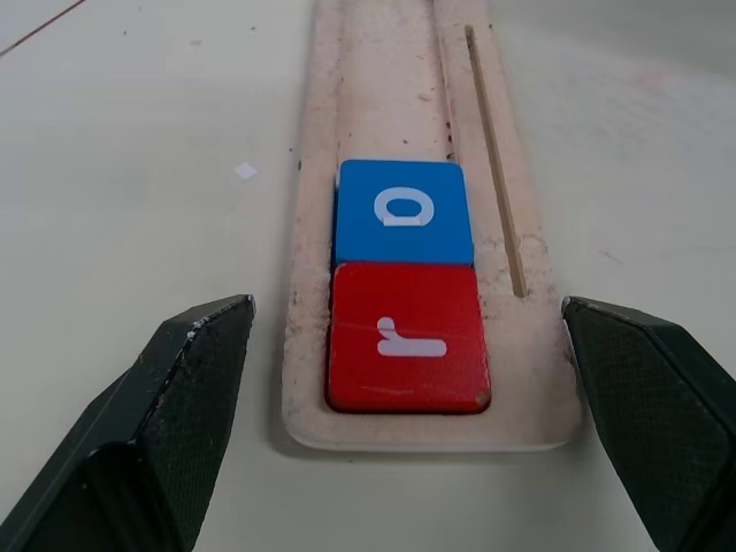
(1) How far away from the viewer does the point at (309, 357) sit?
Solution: 9.3 cm
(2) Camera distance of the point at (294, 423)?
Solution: 8.7 cm
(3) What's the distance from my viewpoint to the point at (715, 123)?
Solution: 14.6 cm
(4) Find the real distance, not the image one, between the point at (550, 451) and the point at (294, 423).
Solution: 5.2 cm
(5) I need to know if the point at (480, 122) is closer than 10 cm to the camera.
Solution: Nope
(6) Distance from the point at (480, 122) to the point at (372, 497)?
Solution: 10.5 cm
